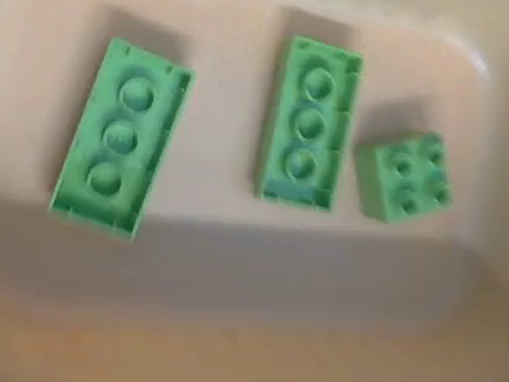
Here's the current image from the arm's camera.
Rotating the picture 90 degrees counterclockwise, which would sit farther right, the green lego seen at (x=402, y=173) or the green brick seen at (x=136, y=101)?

The green lego.

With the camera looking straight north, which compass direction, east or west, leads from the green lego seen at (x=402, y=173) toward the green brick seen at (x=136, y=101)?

West.

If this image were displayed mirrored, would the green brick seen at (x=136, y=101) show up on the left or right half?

Right.

